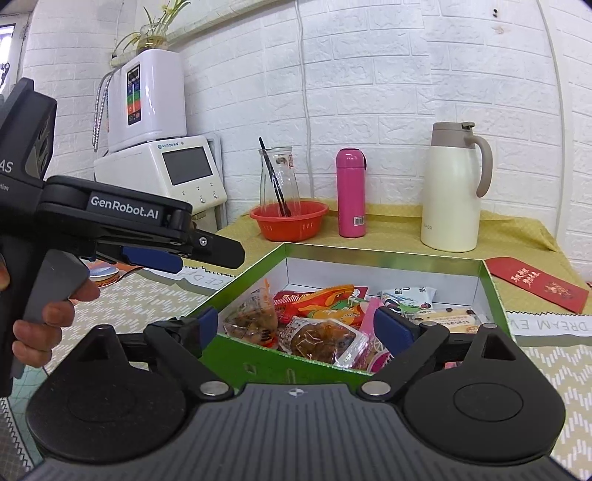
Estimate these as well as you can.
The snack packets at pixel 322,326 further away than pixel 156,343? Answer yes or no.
Yes
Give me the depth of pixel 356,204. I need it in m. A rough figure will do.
Roughly 0.60 m.
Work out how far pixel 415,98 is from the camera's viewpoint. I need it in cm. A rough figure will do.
Around 54 cm.
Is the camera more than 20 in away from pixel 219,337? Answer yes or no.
No
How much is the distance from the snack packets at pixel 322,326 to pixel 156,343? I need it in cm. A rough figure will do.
~18 cm
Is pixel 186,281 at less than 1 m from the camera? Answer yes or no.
Yes
